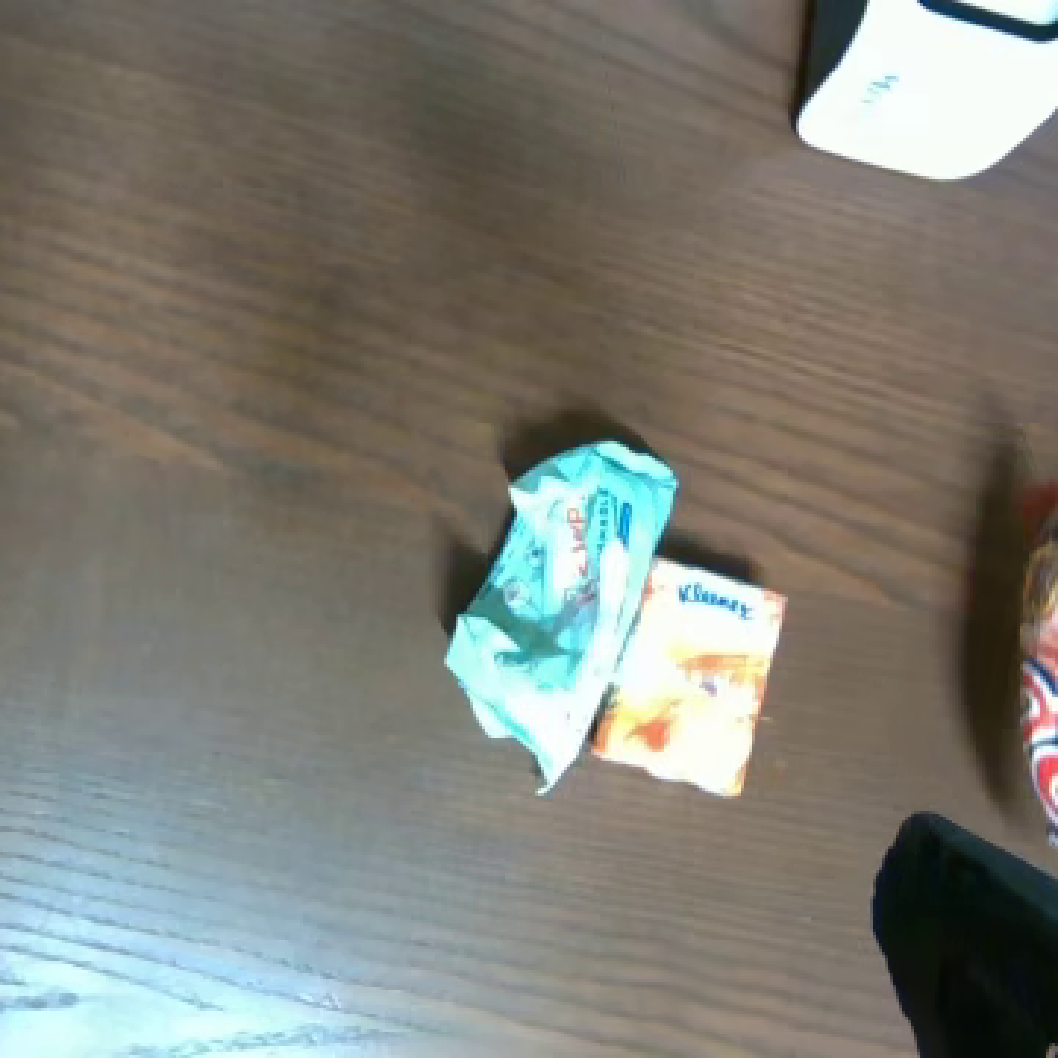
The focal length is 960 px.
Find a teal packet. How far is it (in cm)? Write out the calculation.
Pixel: (533, 659)
Edges: (500, 735), (617, 446)
Span in pixels = √((617 − 500)² + (735 − 446)²) = 312 px
Real span ≈ 10.6 cm
Distance from the camera = focal length × real span / span in pixels = 960 × 10.6 / 312 = 32.6 cm
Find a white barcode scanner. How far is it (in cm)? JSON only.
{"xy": [936, 74], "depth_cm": 34.4}
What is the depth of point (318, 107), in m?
0.363
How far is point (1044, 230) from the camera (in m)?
0.414
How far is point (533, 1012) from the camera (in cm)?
33.8
